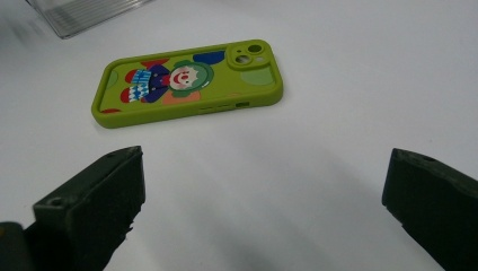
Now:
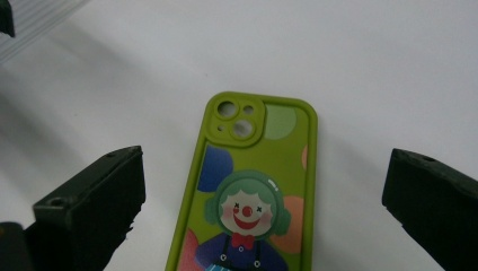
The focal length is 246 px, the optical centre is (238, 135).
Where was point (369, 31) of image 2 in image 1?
[365, 22]
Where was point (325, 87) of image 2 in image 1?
[325, 52]
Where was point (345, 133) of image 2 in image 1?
[338, 80]
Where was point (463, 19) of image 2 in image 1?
[445, 19]
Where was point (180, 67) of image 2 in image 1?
[214, 36]
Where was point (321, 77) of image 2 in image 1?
[323, 47]
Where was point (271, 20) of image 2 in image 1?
[288, 14]
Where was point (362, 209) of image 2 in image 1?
[346, 126]
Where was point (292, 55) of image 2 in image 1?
[302, 34]
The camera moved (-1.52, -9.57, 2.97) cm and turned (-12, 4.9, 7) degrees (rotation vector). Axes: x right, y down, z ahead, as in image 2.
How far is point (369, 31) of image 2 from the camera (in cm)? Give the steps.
In image 1: (365, 22)
Lens distortion: small
Corrected for the turn = (365, 22) rotated by (12, -4.9, -7) degrees = (335, -57)
Shift in y = -57 - 31 = -88 px
Pixels from centre = -57 - 135 = -192 px
Depth = (focal length · move down - pixels from centre · move ahead) / shift = (246 · (-9.57) - (-192) · 2.97) / (-88) = (-2354.22 - (-570.24)) / (-88) = -1783.98 / (-88) = 20.3 cm
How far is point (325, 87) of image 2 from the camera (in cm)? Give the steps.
In image 1: (325, 52)
Lens distortion: small
Corrected for the turn = (325, 52) rotated by (12, -4.9, -7) degrees = (295, -17)
Shift in y = -17 - 87 = -104 px
Pixels from centre = -17 - 135 = -152 px
Depth = (focal length · move down - pixels from centre · move ahead) / shift = (246 · (-9.57) - (-152) · 2.97) / (-104) = (-2354.22 - (-451.44)) / (-104) = -1902.78 / (-104) = 18.3 cm
